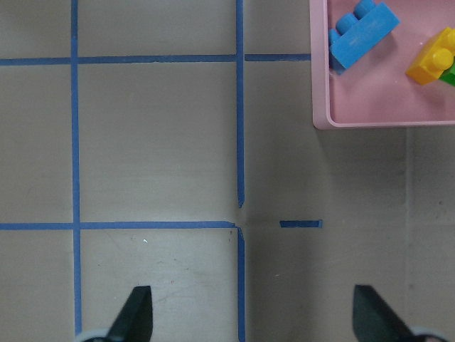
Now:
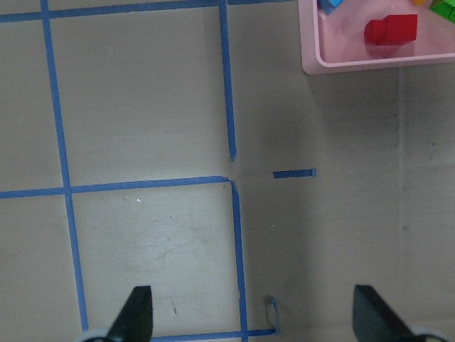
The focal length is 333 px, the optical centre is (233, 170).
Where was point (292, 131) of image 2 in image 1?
[300, 182]
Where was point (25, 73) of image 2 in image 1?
[49, 112]
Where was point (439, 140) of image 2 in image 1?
[446, 200]
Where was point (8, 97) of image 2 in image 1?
[31, 134]
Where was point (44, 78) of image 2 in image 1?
[66, 117]
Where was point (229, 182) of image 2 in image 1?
[235, 228]
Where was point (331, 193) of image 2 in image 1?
[337, 246]
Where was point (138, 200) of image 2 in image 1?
[145, 240]
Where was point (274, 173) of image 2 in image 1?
[280, 222]
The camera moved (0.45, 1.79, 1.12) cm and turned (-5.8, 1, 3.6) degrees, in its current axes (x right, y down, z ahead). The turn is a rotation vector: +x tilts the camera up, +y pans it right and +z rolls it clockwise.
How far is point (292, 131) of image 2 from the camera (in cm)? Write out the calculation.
In image 1: (300, 182)
Lens distortion: small
With the camera's turn undone = (300, 182) rotated by (5.8, -1, -3.6) degrees = (294, 144)
Disparity in y = 144 - 131 = 13 px
Pixels from centre = 144 - 170 = -26 px
Depth = (focal length × move down - pixels from centre × move ahead) / disparity = (333 × 1.79 - (-26) × 1.12) / 13 = (596.07 - (-29.12)) / 13 = 625.19 / 13 = 48.1 cm
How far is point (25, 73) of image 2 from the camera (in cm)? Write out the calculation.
In image 1: (49, 112)
Lens distortion: small
With the camera's turn undone = (49, 112) rotated by (5.8, -1, -3.6) degrees = (33, 88)
Disparity in y = 88 - 73 = 15 px
Pixels from centre = 88 - 170 = -82 px
Depth = (focal length × move down - pixels from centre × move ahead) / disparity = (333 × 1.79 - (-82) × 1.12) / 15 = (596.07 - (-91.84)) / 15 = 687.91 / 15 = 45.9 cm
